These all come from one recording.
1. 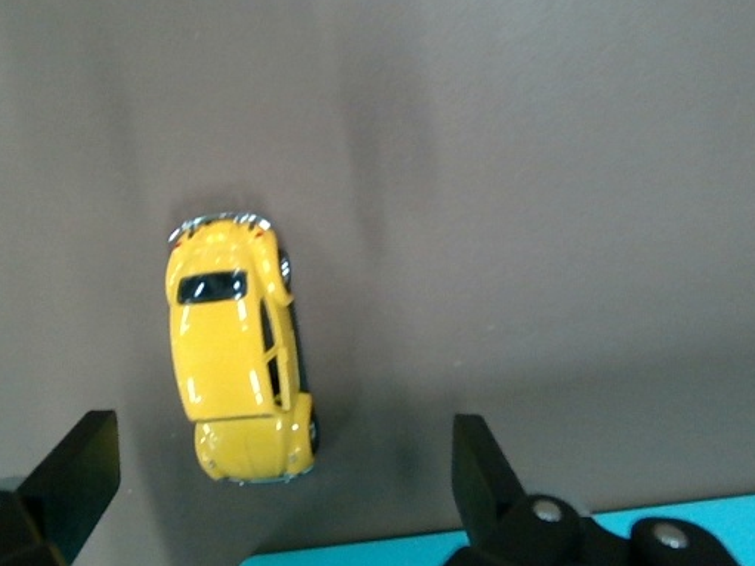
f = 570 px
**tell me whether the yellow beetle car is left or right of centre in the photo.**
Left.

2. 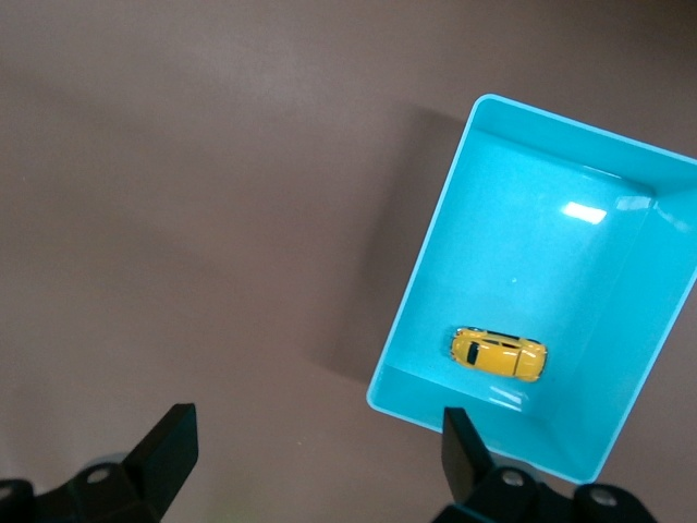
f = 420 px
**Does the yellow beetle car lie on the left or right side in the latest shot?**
Right.

